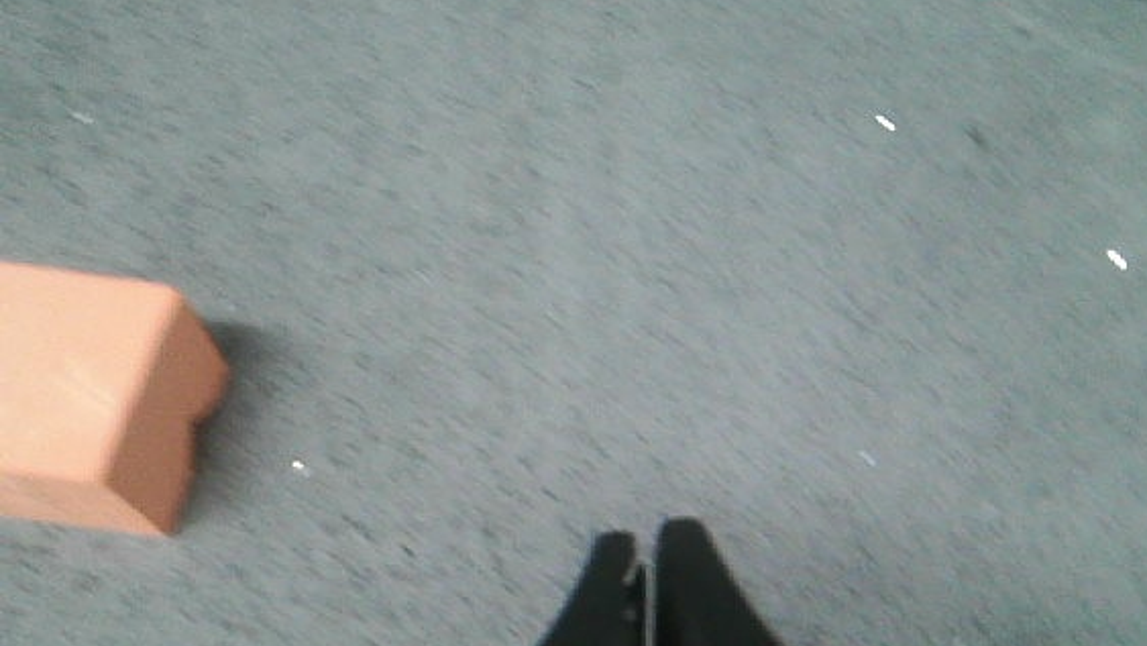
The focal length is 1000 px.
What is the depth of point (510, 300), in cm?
37.9
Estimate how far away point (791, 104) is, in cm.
44.1
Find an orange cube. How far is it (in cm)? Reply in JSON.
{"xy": [111, 367], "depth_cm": 28.3}
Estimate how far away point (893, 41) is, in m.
0.467
